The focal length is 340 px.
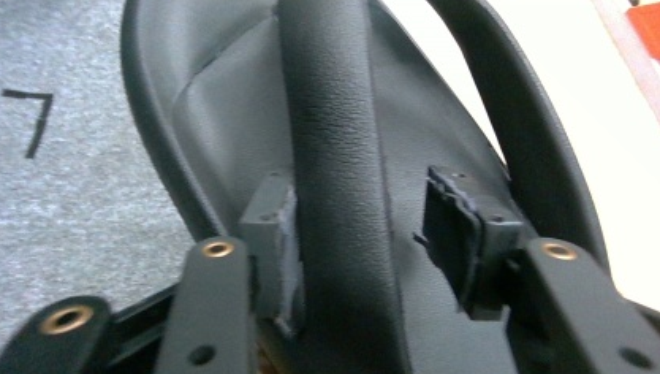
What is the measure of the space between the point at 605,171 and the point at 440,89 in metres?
0.100

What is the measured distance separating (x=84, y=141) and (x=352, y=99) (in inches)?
35.25

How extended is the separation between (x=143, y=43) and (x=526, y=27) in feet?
0.676

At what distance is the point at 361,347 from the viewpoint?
0.077m

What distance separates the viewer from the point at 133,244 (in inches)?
28.47

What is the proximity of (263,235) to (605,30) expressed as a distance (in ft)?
0.880

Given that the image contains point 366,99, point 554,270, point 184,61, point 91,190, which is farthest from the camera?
point 91,190

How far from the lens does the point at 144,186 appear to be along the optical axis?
0.771m

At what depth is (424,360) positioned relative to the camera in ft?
0.384

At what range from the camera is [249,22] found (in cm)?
14.3

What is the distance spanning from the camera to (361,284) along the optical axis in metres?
0.076

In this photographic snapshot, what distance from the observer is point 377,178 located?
89 mm

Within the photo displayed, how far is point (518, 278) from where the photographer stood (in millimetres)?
71

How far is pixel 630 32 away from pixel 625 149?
82mm

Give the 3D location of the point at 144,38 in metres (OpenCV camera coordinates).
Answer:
(-0.065, -0.052, 0.120)

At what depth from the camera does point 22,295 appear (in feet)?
2.143

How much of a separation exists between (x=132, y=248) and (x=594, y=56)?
80.0 cm

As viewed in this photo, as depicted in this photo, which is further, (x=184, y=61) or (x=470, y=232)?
(x=184, y=61)

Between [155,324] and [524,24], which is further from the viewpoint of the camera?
[524,24]

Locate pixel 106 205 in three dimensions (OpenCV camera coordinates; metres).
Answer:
(-0.484, 0.040, 0.740)

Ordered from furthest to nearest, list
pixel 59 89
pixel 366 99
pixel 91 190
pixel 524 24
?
pixel 59 89 > pixel 91 190 > pixel 524 24 > pixel 366 99

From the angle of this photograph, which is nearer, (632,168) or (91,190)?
(632,168)

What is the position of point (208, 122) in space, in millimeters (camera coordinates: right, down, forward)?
(-44, -23, 123)
